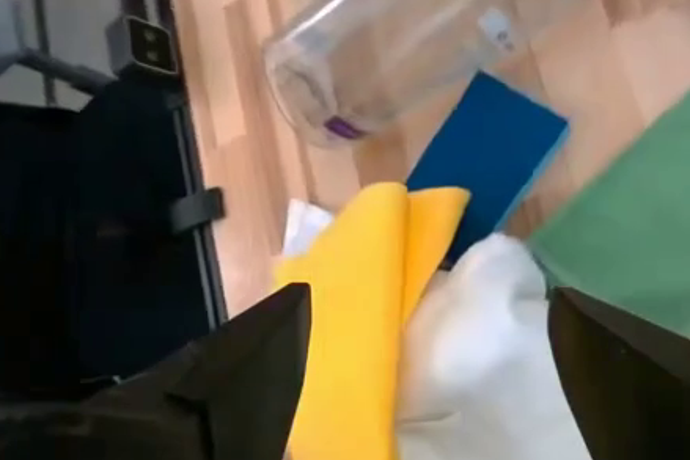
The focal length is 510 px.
Operator: Would you be wrong to say the blue sponge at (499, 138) is in neither the centre nor the right of the picture?
Robot: yes
Operator: If the blue sponge were shoved to the right across the picture, would it head toward the middle or the edge?
Robot: the edge
